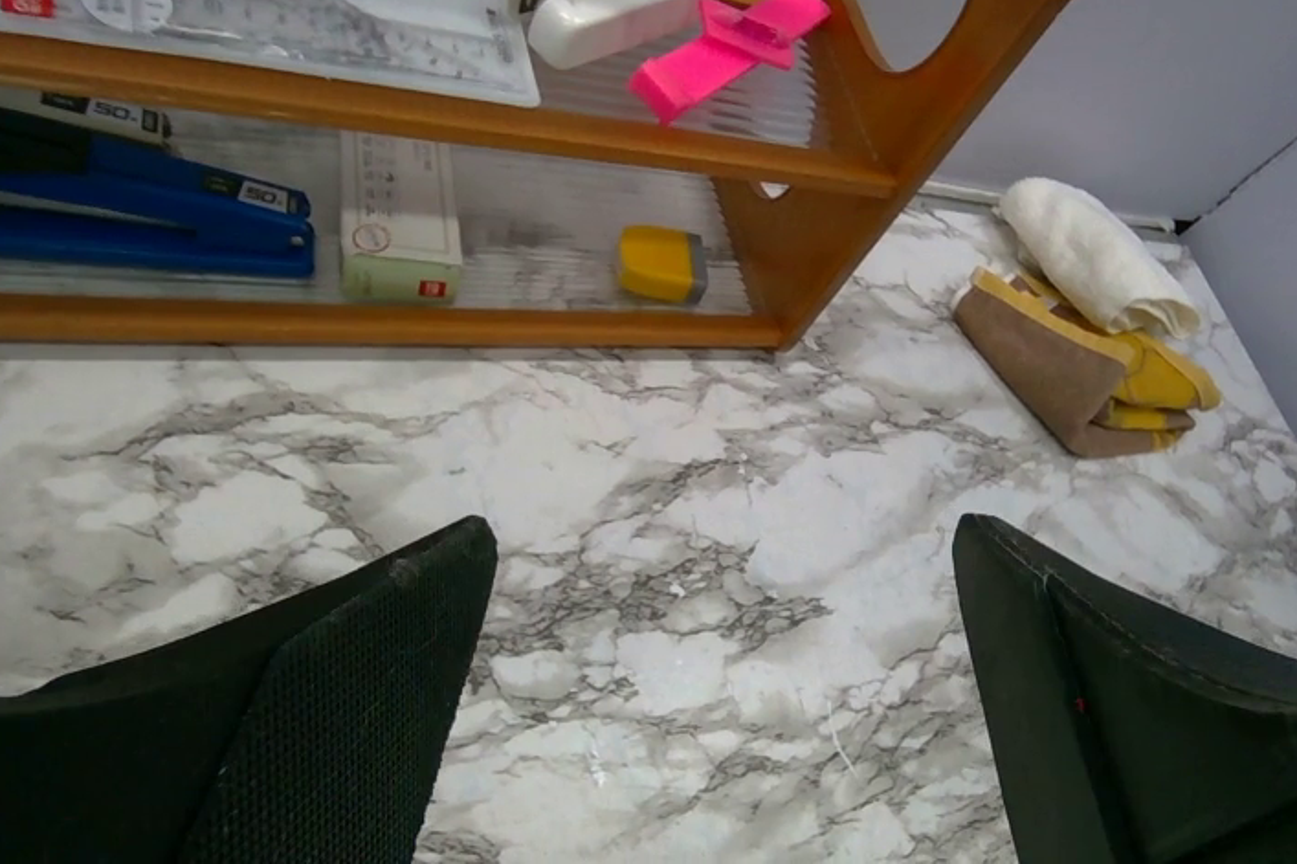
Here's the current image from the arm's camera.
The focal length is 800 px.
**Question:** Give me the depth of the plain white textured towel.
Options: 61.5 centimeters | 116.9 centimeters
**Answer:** 61.5 centimeters

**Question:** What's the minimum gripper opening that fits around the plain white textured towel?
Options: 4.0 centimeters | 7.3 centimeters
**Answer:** 7.3 centimeters

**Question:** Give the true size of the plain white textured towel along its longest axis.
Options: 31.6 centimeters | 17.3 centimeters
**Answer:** 17.3 centimeters

